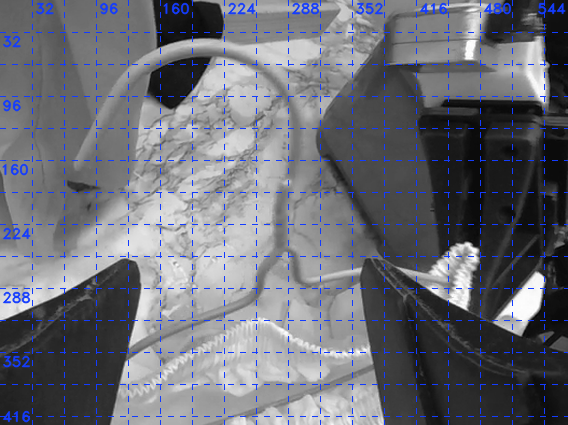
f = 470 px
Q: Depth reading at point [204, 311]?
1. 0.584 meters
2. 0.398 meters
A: 2.
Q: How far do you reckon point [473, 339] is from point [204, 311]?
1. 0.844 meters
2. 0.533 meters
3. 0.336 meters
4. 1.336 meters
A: 3.
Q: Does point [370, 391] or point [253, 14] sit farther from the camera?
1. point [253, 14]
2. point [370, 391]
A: 1.
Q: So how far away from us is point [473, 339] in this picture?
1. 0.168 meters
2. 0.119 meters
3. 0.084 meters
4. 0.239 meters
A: 3.
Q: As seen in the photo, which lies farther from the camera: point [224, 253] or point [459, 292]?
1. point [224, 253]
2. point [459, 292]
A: 1.
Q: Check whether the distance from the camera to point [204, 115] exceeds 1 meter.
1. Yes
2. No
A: 2.
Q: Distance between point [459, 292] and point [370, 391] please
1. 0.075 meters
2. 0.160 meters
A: 1.
